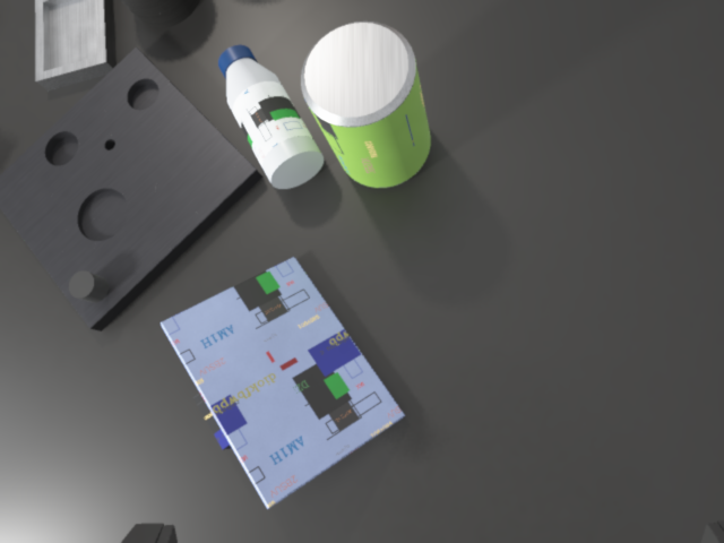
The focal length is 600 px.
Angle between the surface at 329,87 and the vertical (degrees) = 90 deg
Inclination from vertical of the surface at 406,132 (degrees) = 0 deg
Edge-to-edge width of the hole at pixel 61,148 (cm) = 3.3 centimeters
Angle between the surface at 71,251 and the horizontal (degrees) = 0 deg
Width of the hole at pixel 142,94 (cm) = 3.0 centimeters
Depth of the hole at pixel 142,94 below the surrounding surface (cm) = 0.9 centimeters
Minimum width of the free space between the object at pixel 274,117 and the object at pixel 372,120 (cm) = 1.0 centimeters
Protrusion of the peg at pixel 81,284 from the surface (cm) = 1.9 centimeters
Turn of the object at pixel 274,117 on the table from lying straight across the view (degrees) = 61 deg
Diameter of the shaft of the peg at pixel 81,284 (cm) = 2.2 centimeters
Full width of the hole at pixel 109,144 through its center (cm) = 1.0 centimeters
